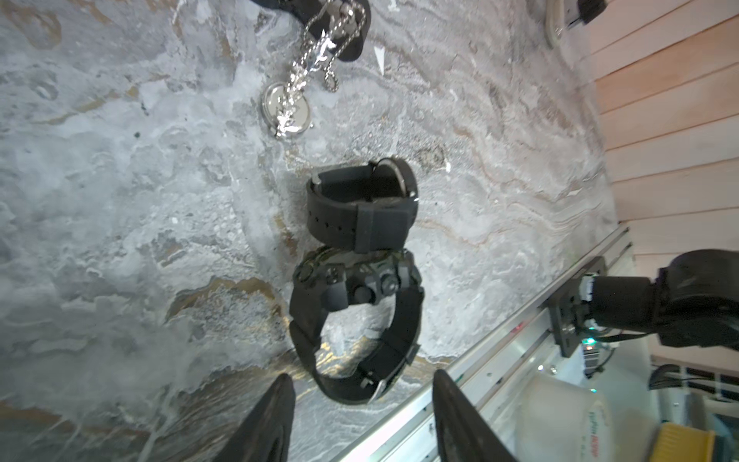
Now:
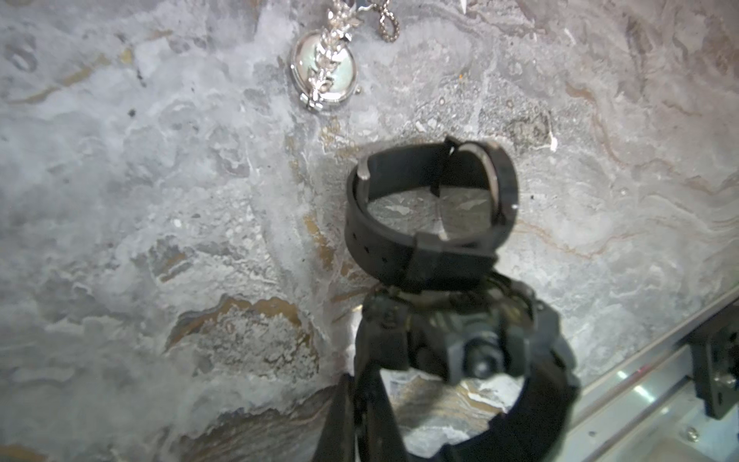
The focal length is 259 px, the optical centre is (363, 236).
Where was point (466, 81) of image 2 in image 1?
[386, 121]
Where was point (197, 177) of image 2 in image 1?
[190, 185]
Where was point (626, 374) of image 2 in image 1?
[509, 330]
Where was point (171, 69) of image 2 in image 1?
[168, 103]
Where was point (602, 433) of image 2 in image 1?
[496, 374]
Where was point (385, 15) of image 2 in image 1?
[328, 74]
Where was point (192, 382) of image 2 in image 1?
[188, 347]
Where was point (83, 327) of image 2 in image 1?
[95, 304]
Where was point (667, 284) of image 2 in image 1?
[529, 265]
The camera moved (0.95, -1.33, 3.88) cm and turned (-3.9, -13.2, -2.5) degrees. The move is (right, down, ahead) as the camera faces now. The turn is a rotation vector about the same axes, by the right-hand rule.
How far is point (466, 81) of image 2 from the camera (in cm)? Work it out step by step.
Match in image 1: (386, 121)
Lens distortion: small, but non-square pixels can throw off triangulation
Estimated depth ≈ 12.9 cm
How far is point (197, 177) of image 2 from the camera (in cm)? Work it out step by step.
Match in image 1: (190, 185)
Lens distortion: small
With the camera's turn undone = (190, 185) rotated by (3.9, 13.2, 2.5) degrees = (266, 168)
Disparity in x = 266 − 197 = 69 px
Pixels from centre = 266 − 363 = -97 px
Depth = (focal length × move right − pixels from centre × move ahead) ÷ disparity = (259 × 0.95 − (-97) × 3.88) ÷ 69 = (246.05 − (-376.36)) ÷ 69 = 622.41 ÷ 69 = 9.0 cm
